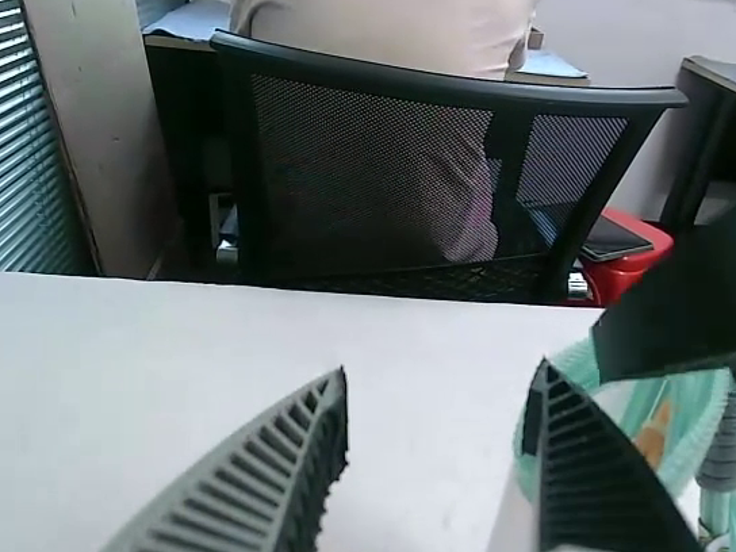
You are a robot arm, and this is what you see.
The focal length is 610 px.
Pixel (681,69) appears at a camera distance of 2230 mm.
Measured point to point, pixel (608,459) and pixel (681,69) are 2542 mm apart.
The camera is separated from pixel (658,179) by 2440 mm.
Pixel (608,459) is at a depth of 91 mm.
